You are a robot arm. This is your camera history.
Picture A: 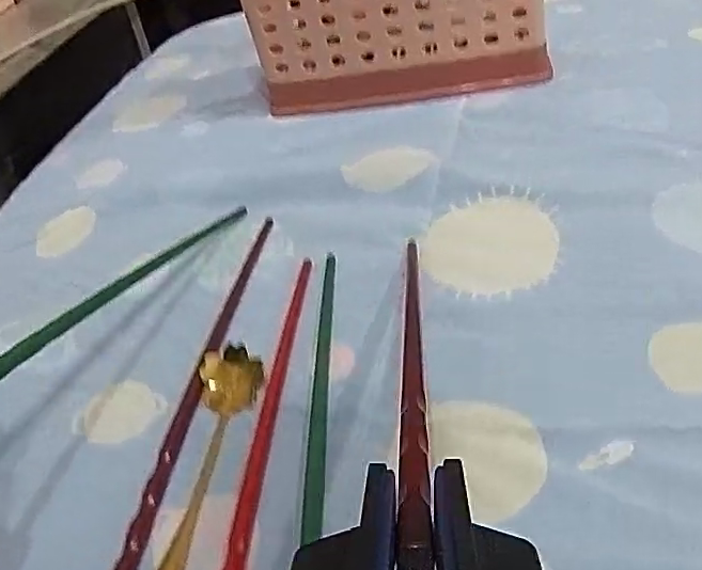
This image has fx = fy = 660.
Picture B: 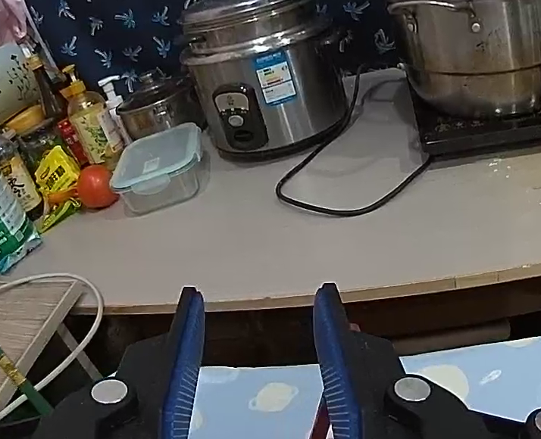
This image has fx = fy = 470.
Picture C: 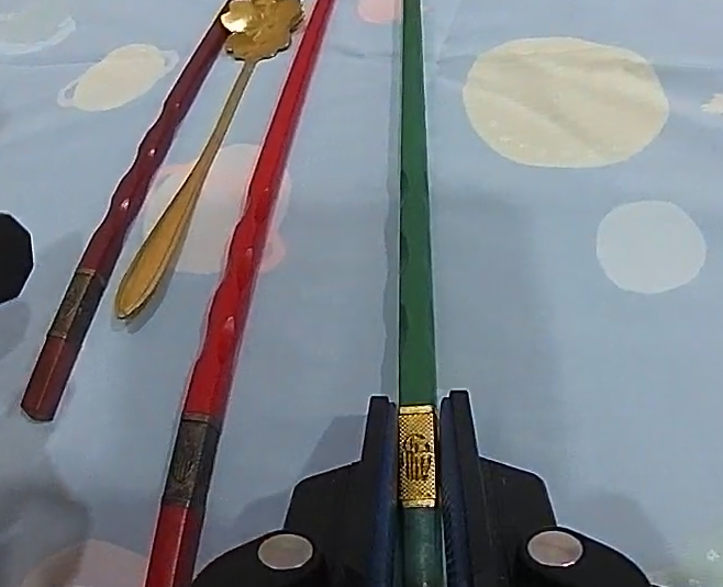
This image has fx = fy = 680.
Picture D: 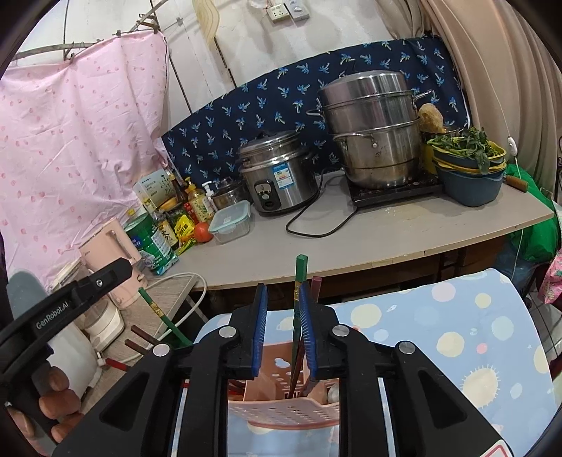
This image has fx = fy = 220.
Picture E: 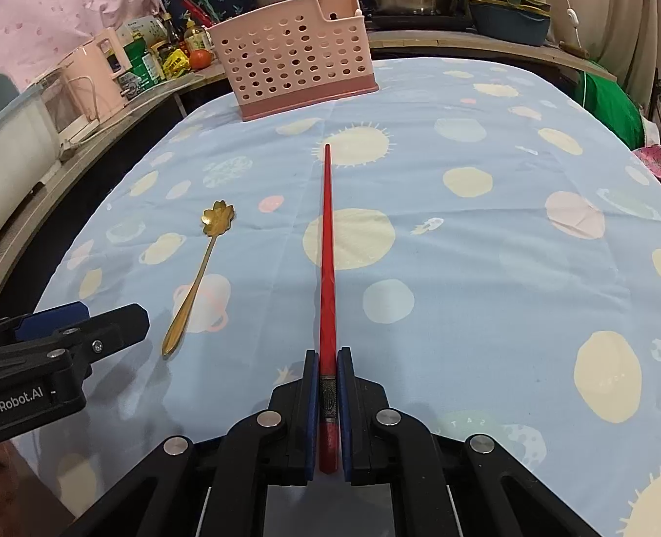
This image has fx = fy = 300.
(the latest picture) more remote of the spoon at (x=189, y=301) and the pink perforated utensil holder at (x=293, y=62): pink perforated utensil holder
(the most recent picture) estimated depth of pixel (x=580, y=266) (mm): 124
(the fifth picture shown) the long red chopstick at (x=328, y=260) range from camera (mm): 159
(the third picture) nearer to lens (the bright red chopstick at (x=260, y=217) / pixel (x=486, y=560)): pixel (x=486, y=560)
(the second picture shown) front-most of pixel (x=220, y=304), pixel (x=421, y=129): pixel (x=220, y=304)
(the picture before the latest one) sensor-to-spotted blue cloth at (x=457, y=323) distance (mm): 239
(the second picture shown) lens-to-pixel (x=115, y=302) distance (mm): 550
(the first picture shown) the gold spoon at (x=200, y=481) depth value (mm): 232
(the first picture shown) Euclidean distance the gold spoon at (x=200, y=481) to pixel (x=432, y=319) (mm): 110
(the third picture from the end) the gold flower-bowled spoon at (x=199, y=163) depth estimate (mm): 182
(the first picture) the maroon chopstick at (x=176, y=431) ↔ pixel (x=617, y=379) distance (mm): 168
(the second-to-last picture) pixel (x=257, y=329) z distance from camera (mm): 84
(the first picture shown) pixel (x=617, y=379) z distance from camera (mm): 221
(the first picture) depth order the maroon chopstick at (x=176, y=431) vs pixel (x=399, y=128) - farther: pixel (x=399, y=128)
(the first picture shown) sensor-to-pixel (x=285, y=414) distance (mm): 246
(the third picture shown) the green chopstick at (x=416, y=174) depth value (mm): 159
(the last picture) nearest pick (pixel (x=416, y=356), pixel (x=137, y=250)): pixel (x=416, y=356)
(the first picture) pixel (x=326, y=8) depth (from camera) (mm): 372
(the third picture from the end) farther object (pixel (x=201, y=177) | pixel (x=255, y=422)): pixel (x=201, y=177)
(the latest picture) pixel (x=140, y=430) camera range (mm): 119
